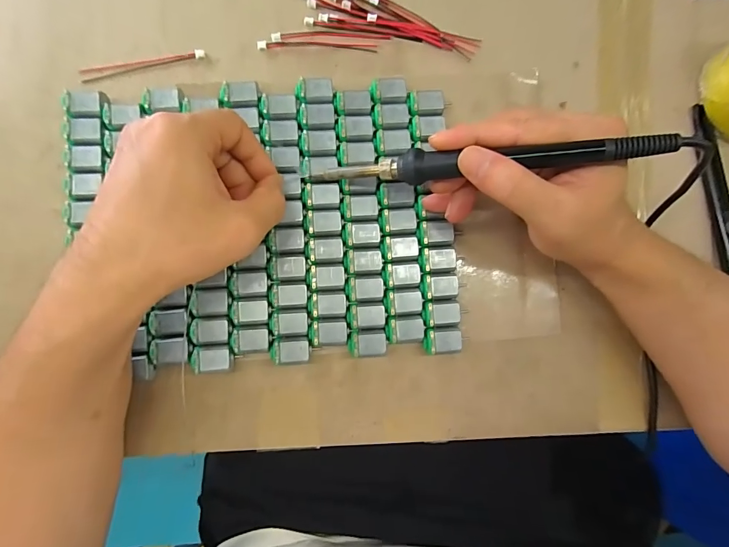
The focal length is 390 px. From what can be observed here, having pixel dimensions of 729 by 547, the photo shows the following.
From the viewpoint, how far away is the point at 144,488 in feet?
1.675

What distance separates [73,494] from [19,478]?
0.105ft

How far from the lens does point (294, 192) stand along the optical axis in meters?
0.282

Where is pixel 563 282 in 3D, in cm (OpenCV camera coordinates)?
(15.3, 0.7, 30.3)

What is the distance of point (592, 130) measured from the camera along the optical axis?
0.215 m

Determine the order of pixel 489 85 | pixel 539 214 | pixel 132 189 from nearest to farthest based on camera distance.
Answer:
pixel 132 189
pixel 539 214
pixel 489 85

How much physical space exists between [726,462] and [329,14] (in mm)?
434

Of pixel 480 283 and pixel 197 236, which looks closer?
pixel 197 236

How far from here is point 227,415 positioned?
0.928ft

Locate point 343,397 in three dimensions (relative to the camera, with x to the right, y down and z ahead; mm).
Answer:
(-15, 91, 290)

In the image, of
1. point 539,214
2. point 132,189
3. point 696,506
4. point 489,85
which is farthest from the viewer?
point 696,506

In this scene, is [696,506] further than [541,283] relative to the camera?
Yes

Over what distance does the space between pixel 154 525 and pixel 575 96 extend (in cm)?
67.1

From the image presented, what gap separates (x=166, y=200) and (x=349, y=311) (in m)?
0.138

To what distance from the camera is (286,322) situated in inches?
10.76

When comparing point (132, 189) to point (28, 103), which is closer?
point (132, 189)

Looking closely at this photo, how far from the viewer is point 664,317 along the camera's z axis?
0.252 m

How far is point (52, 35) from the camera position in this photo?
287 millimetres

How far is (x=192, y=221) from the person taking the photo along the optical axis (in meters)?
0.195

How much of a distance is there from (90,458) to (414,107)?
0.309 m

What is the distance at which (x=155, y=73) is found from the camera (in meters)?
0.292

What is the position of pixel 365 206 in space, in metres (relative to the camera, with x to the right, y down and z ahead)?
(0.001, -0.048, 0.283)

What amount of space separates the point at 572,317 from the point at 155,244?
0.940ft
